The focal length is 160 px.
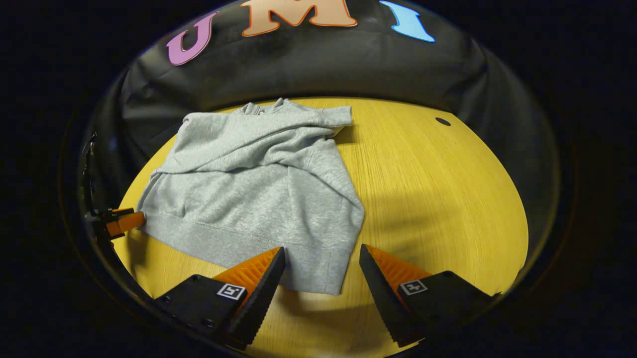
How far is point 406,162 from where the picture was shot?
9.18 inches

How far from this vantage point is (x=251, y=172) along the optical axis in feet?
0.74

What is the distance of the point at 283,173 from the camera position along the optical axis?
219 millimetres

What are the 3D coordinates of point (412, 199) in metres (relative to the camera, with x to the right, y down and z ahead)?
(0.124, 0.024, 0.184)

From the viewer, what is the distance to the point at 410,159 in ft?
0.79

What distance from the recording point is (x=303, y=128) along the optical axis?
8.89 inches

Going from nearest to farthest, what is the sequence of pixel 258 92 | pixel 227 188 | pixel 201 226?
pixel 201 226
pixel 227 188
pixel 258 92

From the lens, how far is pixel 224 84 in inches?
16.26

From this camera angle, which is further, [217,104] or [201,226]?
[217,104]

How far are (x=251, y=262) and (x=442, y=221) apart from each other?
222 mm

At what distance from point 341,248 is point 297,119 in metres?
0.22

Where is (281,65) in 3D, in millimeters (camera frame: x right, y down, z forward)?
(-124, -448, 386)

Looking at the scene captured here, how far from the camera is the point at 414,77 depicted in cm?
36.7

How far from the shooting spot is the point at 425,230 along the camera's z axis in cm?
15.1

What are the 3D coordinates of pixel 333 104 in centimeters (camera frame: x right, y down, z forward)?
(4.5, -27.5, 43.6)

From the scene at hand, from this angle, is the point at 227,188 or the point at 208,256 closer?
the point at 208,256

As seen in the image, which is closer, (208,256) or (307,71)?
(208,256)

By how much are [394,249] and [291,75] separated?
59.4 centimetres

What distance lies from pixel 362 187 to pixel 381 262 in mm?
118

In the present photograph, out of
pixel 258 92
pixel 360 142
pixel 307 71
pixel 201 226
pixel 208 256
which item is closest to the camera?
pixel 208 256

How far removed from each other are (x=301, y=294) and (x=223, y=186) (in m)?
0.19

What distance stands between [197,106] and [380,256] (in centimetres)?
82.5

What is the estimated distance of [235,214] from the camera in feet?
0.59
